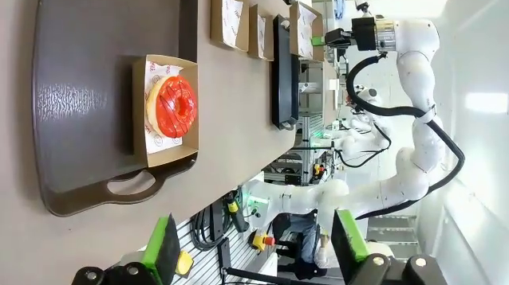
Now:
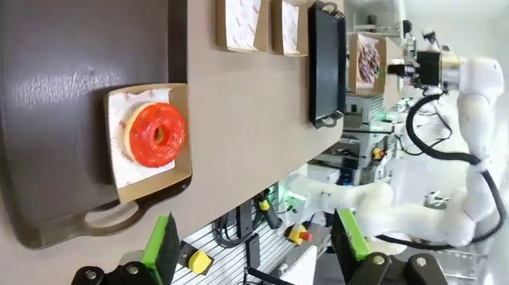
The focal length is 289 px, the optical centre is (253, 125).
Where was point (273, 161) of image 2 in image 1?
[249, 155]
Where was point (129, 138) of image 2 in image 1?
[155, 105]
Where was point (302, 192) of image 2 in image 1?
[264, 195]
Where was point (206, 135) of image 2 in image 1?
[202, 120]
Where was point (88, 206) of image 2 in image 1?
[108, 176]
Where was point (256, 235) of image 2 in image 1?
[226, 238]
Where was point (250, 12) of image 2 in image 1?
[233, 16]
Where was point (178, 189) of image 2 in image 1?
[187, 164]
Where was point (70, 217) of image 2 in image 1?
[92, 185]
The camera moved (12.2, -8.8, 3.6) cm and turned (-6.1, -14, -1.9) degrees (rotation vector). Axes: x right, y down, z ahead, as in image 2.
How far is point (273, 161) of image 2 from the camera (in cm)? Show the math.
Same point in image 1: (249, 155)
Lens distortion: small
Without the rotation = (249, 155) rotated by (6.1, 14, 1.9) degrees = (320, 125)
Parallax in x = 320 − 273 = 47 px
Pixels from centre = 320 − 253 = 67 px
Depth = (focal length × move right − pixels from centre × move ahead) ÷ parallax = (289 × 12.2 − 67 × 3.6) ÷ 47 = (3525.8 − 241.2) ÷ 47 = 3284.6 ÷ 47 = 69.9 cm
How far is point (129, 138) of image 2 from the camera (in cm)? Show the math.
Same point in image 1: (155, 105)
Lens distortion: too large to triangulate
Depth ≈ 34.4 cm
